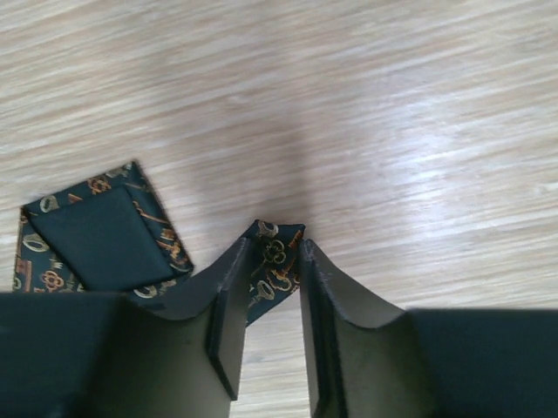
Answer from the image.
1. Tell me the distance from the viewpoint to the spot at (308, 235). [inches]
5.9in
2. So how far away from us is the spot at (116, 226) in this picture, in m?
0.153m
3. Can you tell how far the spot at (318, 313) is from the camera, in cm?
8.7cm
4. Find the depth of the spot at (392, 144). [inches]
5.3in
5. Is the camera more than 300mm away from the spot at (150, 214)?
no
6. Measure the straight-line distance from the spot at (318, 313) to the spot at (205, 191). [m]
0.081m
